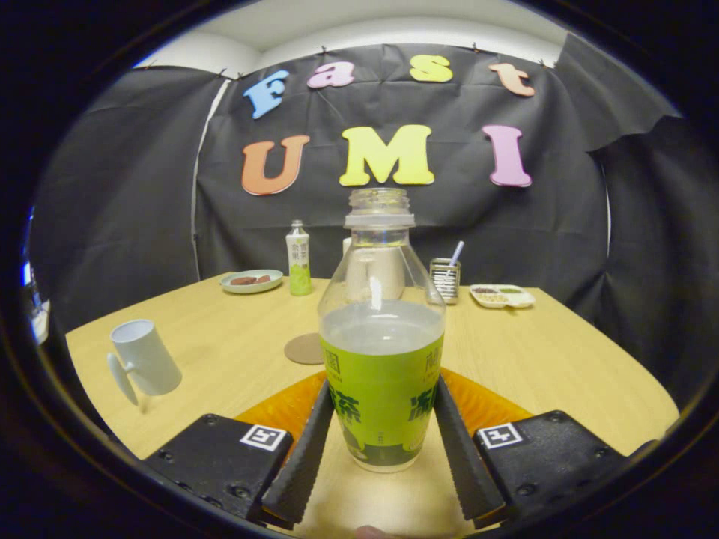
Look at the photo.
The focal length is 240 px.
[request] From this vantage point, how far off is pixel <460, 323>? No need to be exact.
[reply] 44 centimetres
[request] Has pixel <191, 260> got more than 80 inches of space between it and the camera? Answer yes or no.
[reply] No
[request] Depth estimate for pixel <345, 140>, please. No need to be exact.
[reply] 77 centimetres
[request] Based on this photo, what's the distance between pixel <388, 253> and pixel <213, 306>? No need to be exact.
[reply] 57 centimetres
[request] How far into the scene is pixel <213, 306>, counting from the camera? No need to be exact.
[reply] 51 centimetres
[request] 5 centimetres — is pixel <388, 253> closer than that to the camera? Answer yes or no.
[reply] No
